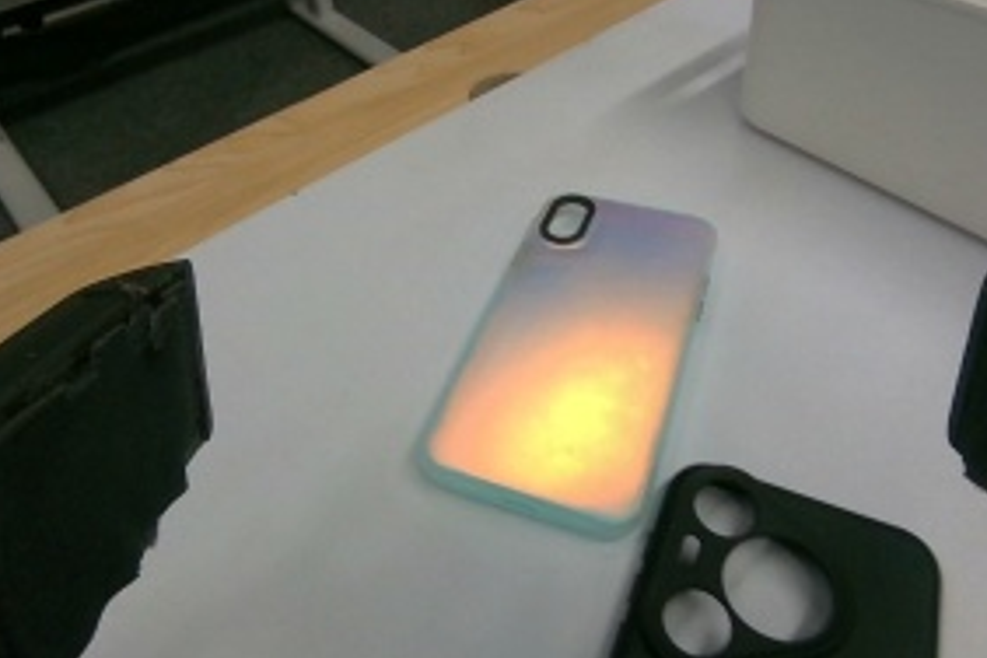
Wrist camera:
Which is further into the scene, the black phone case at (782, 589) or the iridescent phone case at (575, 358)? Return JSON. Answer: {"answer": "iridescent phone case"}
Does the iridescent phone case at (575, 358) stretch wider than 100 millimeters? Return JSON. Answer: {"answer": false}
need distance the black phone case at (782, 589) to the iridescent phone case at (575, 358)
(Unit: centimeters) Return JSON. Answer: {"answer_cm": 9.8}
